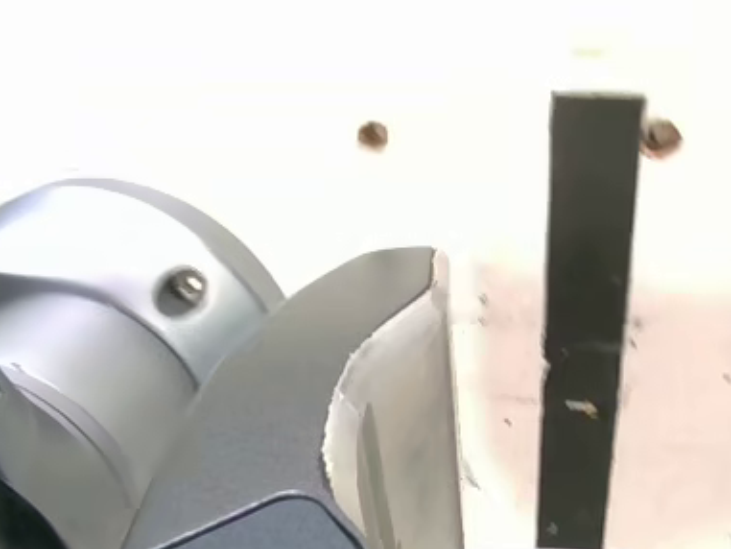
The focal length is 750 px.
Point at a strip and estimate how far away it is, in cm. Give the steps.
Pixel: (593, 325)
Edge pixels: (545, 318), (625, 324)
Apparent size = sqrt((625 - 545)^2 + (324 - 318)^2) = 80 px
True size ≈ 2.0 cm
Distance from the camera = focal length * true size / apparent size = 750 * 2.0 / 80 = 18.8 cm
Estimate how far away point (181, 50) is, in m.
0.172
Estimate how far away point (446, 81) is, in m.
0.164
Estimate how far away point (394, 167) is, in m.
0.176
